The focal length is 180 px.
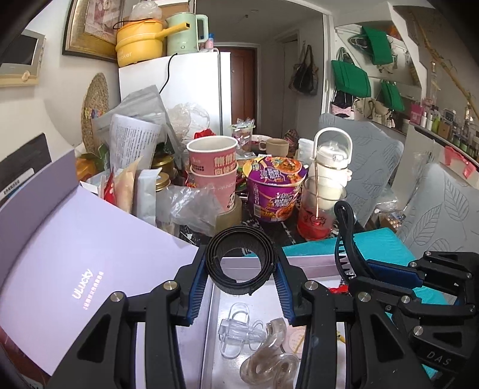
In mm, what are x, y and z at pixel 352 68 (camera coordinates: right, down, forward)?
(1072, -1263, 1116)

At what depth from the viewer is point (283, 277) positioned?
0.281 feet

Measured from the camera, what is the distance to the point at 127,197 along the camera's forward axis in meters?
0.239

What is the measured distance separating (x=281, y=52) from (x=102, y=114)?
2.981 metres

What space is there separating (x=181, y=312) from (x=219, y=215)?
0.915ft

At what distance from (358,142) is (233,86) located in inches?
131.35

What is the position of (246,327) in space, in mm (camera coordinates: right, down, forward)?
(10, 167, 204)

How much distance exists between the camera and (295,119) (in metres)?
2.251

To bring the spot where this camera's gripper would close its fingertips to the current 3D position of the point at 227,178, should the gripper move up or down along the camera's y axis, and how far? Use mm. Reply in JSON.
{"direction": "up", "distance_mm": 76}

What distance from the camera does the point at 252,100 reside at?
3.374m

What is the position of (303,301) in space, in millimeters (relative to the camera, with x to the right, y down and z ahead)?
(29, 44, 70)

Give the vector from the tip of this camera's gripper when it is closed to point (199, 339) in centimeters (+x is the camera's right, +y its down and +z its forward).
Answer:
(-3.9, 10.1, 1.2)

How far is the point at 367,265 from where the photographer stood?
0.361 ft

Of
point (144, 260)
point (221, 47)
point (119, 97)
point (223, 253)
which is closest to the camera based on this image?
point (223, 253)

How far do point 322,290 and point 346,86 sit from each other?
5.864 feet

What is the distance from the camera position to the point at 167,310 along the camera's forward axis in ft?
0.199

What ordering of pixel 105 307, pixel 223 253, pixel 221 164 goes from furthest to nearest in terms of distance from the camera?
1. pixel 221 164
2. pixel 223 253
3. pixel 105 307

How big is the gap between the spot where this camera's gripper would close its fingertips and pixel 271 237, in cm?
24.7

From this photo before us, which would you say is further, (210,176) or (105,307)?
(210,176)

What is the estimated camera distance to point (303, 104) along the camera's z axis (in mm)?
1919

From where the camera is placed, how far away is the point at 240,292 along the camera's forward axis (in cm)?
9.4

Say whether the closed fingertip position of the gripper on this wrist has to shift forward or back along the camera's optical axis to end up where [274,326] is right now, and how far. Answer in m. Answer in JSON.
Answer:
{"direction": "forward", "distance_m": 0.049}

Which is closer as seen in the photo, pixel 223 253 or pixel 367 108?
pixel 223 253

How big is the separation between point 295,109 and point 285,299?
2.600m

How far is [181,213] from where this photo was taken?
0.692 ft

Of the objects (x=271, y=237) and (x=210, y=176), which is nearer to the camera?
(x=210, y=176)

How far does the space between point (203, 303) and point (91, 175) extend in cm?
38.6
